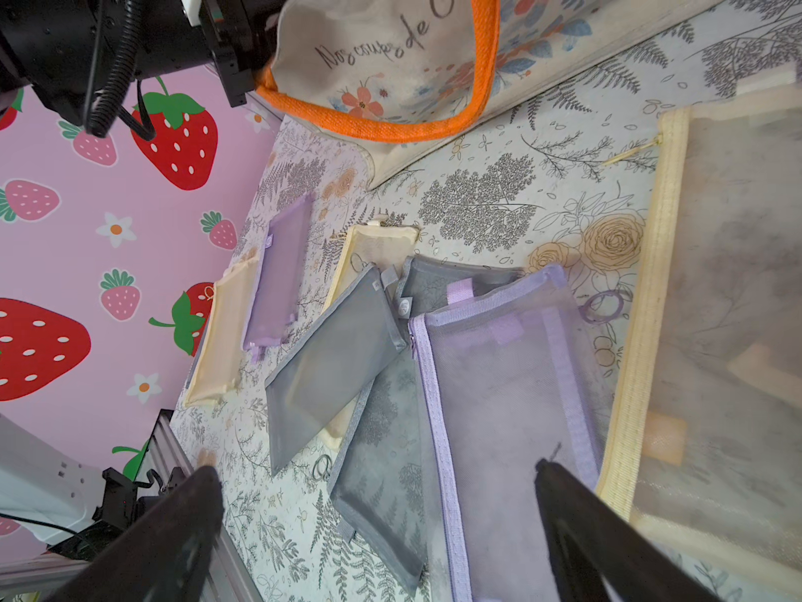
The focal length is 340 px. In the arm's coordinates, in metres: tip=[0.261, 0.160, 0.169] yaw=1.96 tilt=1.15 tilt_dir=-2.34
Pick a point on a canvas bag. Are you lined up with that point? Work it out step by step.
Canvas bag: at (394, 73)
Going straight down, the gripper lands at: (565, 500)
Gap right in the image ≈ -0.008 m
Gap up in the image ≈ 0.240 m
Image right, in the arm's axes = (cos(yaw), sin(yaw)) = (cos(1.96), sin(1.96)) = (-0.379, 0.925)
Image up, in the arm's axes = (-sin(yaw), cos(yaw)) = (-0.925, -0.379)
Move = gap right * image right + gap up * image up = -0.008 * (-0.379, 0.925) + 0.240 * (-0.925, -0.379) = (-0.219, -0.098) m
Goal = tip + move = (0.261, 0.160) + (-0.219, -0.098) = (0.042, 0.062) m
Length of the move = sqrt((-0.219)^2 + (-0.098)^2) = 0.240 m
Lined up (within 0.02 m)? 0.240 >= 0.02, so no
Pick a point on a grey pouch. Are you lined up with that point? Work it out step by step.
Grey pouch: at (354, 341)
Going straight down, the gripper lands at: (565, 500)
Gap right in the image ≈ -0.181 m
Gap up in the image ≈ 0.142 m
Image right, in the arm's axes = (cos(yaw), sin(yaw)) = (cos(1.96), sin(1.96)) = (-0.379, 0.925)
Image up, in the arm's axes = (-sin(yaw), cos(yaw)) = (-0.925, -0.379)
Move = gap right * image right + gap up * image up = -0.181 * (-0.379, 0.925) + 0.142 * (-0.925, -0.379) = (-0.063, -0.221) m
Goal = tip + move = (0.261, 0.160) + (-0.063, -0.221) = (0.198, -0.061) m
Length of the move = sqrt((-0.063)^2 + (-0.221)^2) = 0.230 m
Lined up (within 0.02 m)? 0.230 >= 0.02, so no
